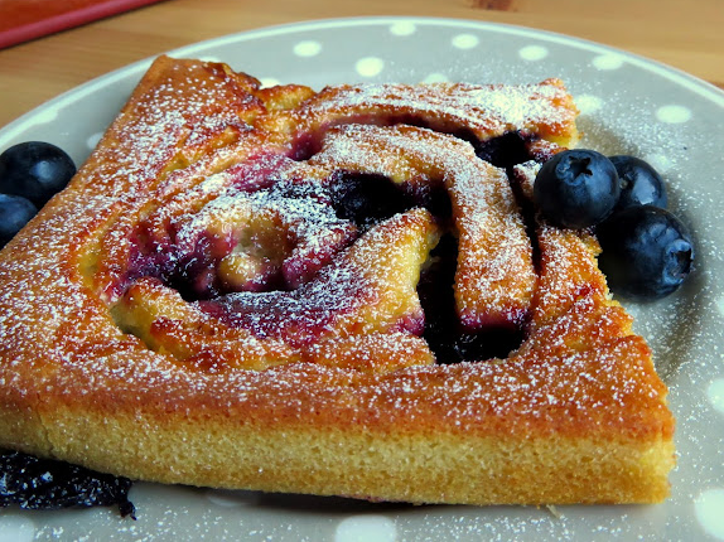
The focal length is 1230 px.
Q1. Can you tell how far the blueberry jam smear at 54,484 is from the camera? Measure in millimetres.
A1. It's roughly 176 mm from the lens.

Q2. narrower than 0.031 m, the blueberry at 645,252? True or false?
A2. true

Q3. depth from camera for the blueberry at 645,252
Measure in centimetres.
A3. Roughly 19.6 cm.

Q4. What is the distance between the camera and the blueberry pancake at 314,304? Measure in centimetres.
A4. Roughly 18.6 cm.

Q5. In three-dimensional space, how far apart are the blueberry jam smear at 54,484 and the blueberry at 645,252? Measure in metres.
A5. roughly 0.098 m

